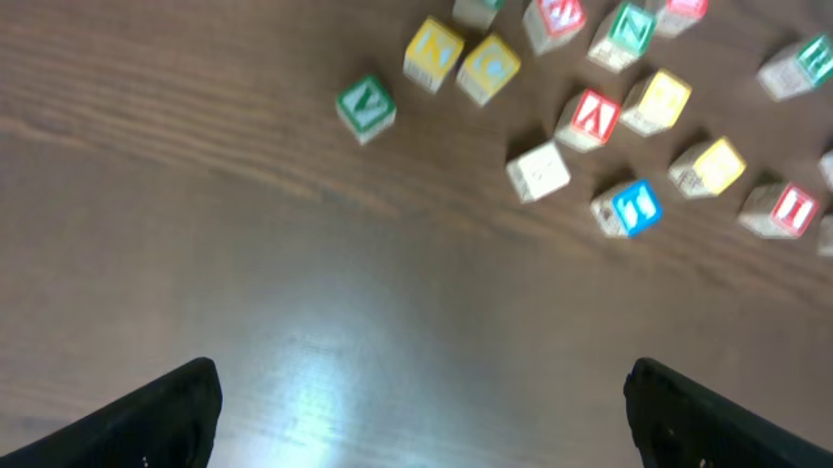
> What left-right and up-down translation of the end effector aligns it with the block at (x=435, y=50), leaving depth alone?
10 mm to the right, 59 mm up
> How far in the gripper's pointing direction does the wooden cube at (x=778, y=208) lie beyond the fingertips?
216 mm
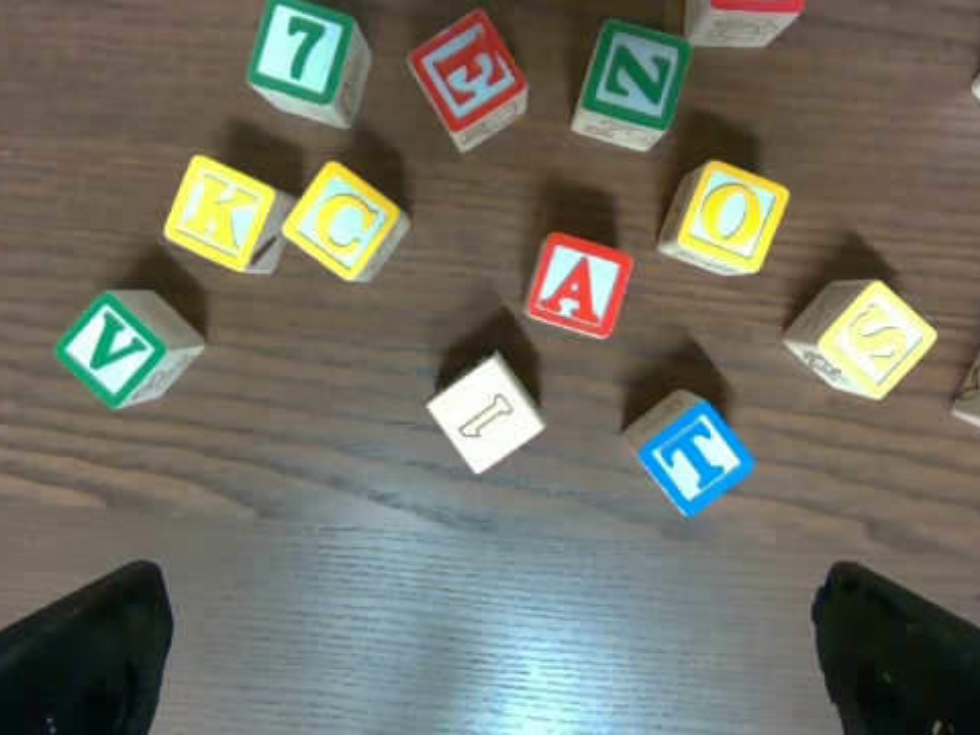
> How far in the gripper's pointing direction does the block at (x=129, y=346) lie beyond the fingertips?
132 mm
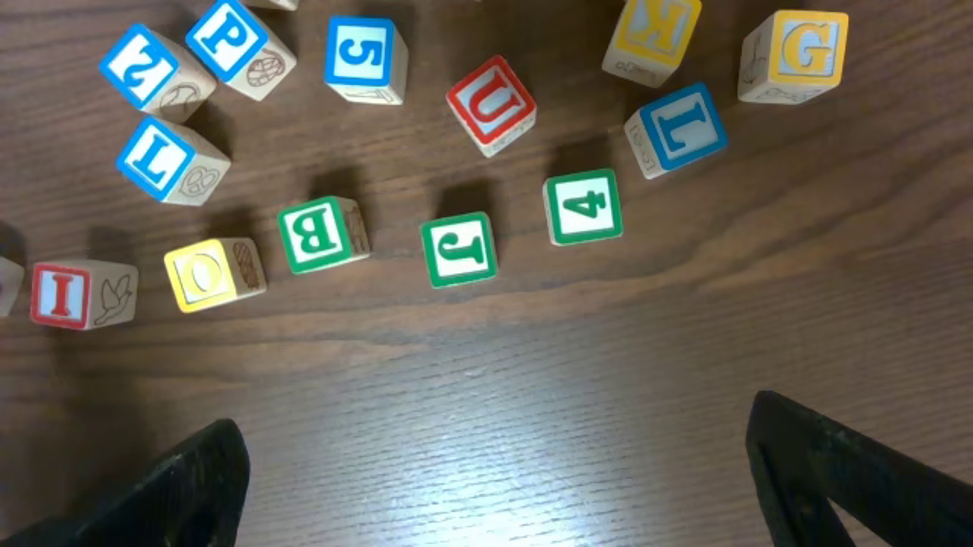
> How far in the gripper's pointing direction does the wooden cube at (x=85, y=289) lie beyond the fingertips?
136 mm
